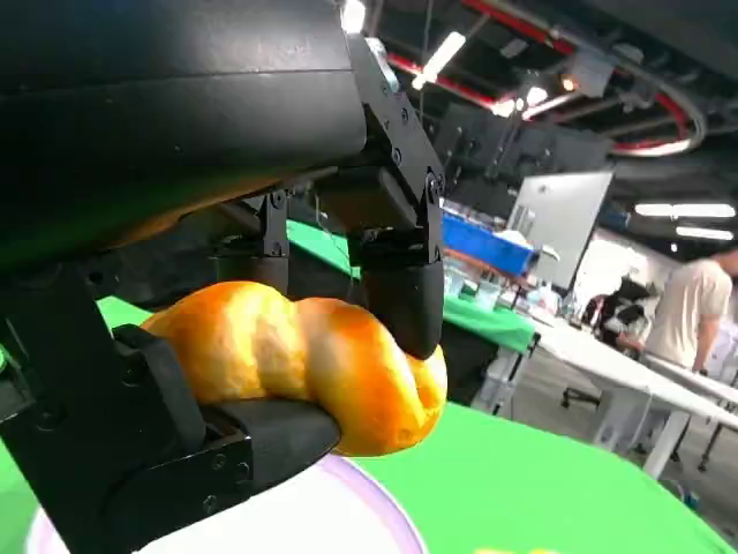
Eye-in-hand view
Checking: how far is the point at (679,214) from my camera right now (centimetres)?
Roughly 450.2 centimetres.
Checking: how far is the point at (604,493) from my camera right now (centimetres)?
Roughly 48.8 centimetres.
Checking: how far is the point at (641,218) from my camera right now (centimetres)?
Roughly 466.2 centimetres.
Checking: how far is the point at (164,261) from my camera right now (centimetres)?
Roughly 90.9 centimetres.
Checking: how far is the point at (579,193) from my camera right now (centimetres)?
Roughly 138.9 centimetres.
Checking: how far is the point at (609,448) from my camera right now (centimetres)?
Roughly 108.2 centimetres.
